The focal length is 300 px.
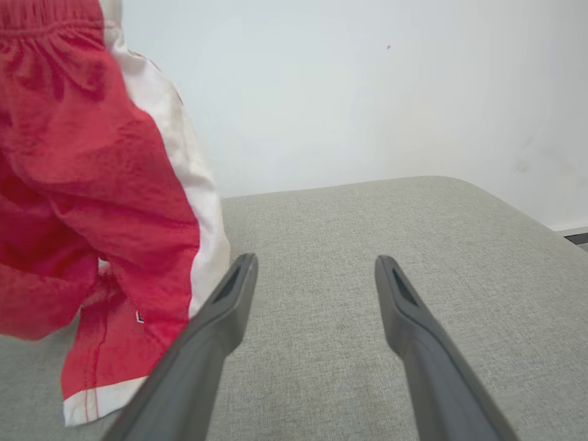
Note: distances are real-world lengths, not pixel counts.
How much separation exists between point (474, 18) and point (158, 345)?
0.69 meters

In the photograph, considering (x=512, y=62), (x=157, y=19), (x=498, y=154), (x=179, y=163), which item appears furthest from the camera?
(x=498, y=154)

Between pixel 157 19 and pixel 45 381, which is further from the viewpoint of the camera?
pixel 157 19

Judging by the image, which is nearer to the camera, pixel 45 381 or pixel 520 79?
pixel 45 381

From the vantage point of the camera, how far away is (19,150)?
0.488 ft

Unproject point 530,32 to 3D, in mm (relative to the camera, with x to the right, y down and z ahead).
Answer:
(454, -364, 529)

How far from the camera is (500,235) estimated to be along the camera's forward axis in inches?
11.87

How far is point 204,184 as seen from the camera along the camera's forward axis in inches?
7.02

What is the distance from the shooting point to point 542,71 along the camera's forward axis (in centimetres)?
56.6

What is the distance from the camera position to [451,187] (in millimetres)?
425

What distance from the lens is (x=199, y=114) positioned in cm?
56.0

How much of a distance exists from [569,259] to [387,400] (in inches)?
9.33

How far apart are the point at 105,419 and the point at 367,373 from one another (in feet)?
0.51

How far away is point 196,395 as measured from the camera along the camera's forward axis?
0.221ft

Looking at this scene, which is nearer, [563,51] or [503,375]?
[503,375]

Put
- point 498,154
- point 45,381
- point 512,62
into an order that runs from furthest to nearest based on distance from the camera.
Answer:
1. point 498,154
2. point 512,62
3. point 45,381

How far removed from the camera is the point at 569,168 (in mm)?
680

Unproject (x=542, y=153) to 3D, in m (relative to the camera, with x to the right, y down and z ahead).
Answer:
(0.583, -0.158, 0.655)

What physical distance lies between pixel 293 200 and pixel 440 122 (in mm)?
395

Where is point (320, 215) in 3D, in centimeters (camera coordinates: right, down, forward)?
(3.2, -0.5, 36.2)

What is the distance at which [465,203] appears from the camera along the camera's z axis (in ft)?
1.23

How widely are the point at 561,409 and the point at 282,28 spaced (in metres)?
0.58

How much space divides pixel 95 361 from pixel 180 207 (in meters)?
0.12
